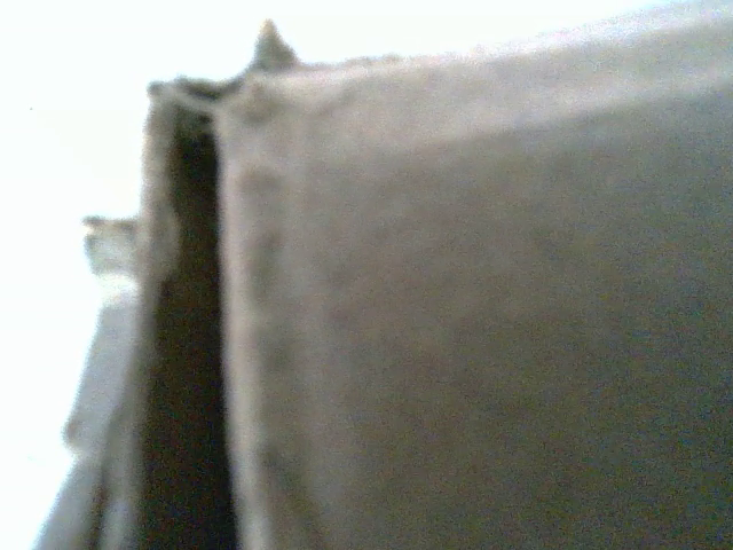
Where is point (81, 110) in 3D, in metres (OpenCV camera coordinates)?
(-0.140, -0.083, 0.224)

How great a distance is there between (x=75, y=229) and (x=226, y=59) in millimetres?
109

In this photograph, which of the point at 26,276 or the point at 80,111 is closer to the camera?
the point at 26,276

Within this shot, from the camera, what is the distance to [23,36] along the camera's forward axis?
243 mm

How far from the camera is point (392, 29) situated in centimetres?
21.2

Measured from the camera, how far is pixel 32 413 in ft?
0.60

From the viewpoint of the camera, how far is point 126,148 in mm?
214

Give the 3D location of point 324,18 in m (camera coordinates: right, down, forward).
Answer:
(-0.017, -0.126, 0.219)

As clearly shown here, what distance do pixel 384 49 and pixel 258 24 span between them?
67 mm

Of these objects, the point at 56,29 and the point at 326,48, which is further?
the point at 56,29

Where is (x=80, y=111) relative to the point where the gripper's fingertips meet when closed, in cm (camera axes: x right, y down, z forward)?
(-14.1, -11.8, 13.1)

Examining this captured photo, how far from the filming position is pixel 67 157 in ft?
0.71

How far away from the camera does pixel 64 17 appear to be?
0.795ft

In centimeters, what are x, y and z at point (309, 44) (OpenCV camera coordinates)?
(-2.4, -11.2, 21.6)

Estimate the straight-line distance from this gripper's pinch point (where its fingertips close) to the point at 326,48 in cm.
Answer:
18.9

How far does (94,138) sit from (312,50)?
114 mm

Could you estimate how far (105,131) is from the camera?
218 mm

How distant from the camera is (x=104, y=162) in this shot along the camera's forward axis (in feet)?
0.70

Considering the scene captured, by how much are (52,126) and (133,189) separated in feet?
0.21

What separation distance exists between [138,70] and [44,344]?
140 mm

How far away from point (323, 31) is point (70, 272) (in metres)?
0.16

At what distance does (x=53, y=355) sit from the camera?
0.623ft
